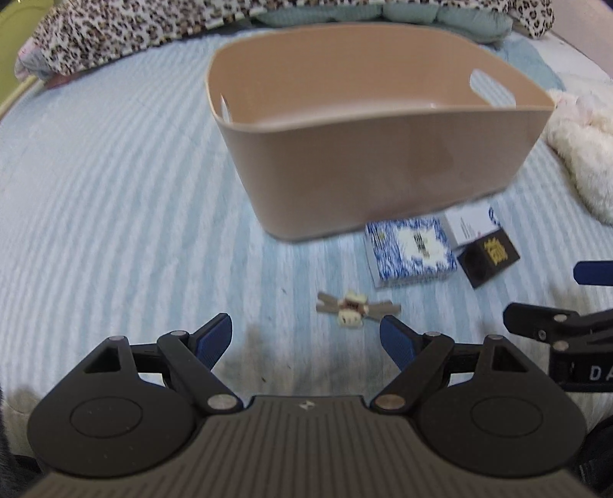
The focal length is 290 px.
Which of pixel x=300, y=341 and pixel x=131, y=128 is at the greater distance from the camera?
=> pixel x=131, y=128
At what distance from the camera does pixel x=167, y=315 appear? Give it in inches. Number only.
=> 7.7
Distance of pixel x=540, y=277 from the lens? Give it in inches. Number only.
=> 7.9
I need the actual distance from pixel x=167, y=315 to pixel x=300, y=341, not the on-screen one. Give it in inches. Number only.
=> 4.0
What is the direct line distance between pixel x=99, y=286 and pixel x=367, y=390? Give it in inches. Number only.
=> 9.3
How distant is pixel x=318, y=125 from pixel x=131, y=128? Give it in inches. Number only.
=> 12.7
